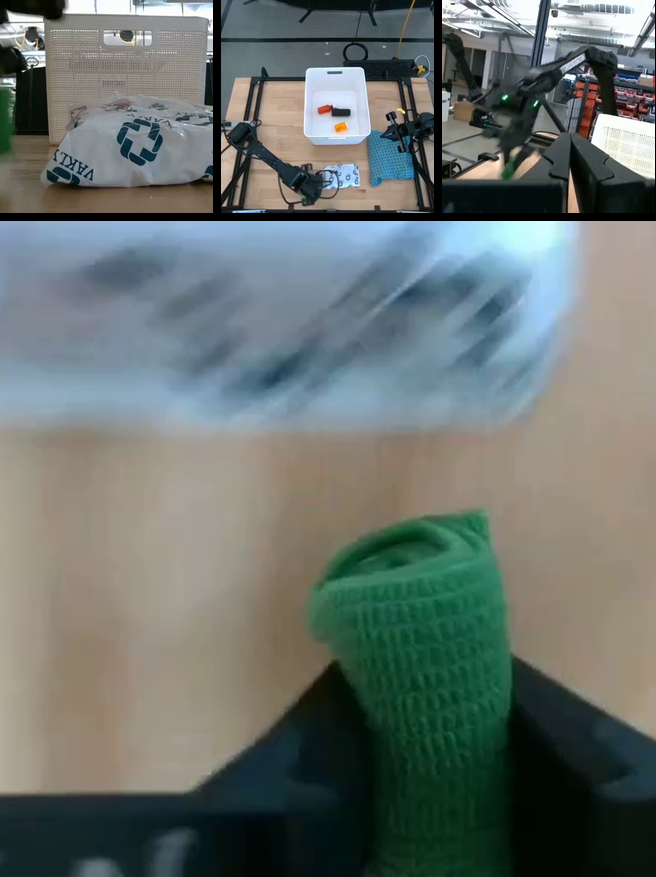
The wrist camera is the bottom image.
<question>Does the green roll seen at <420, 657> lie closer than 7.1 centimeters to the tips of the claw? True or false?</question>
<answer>true</answer>
